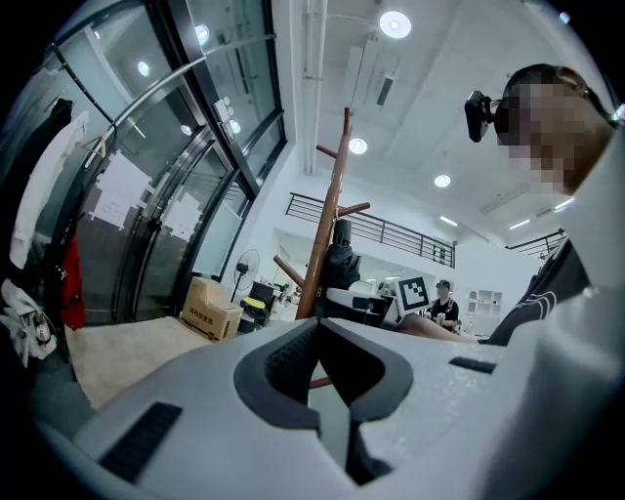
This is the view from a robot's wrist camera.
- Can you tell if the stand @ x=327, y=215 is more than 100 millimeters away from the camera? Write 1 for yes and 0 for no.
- 1
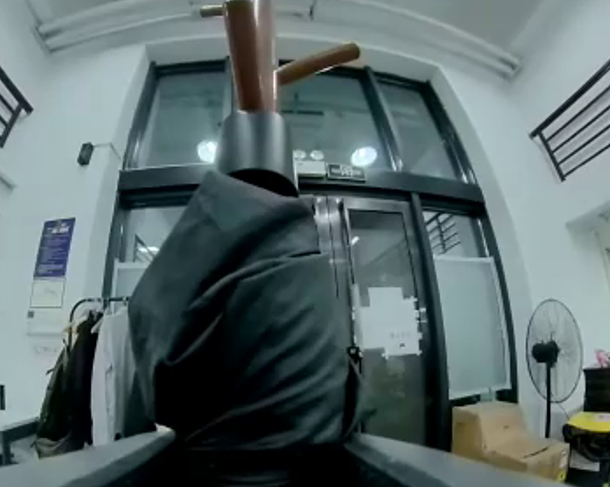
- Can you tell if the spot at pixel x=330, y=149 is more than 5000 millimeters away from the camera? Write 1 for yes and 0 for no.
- 0
